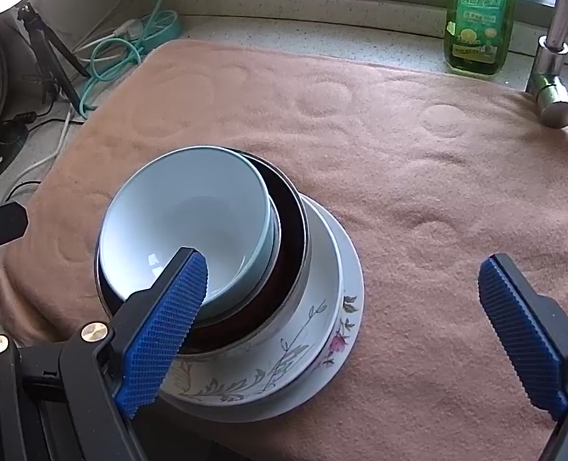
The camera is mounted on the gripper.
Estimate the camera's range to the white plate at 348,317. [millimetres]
263
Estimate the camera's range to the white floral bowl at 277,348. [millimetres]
260
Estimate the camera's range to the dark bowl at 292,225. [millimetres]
213
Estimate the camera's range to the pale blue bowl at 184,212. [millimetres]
241
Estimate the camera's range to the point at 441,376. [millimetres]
249
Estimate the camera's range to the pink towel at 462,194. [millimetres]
314
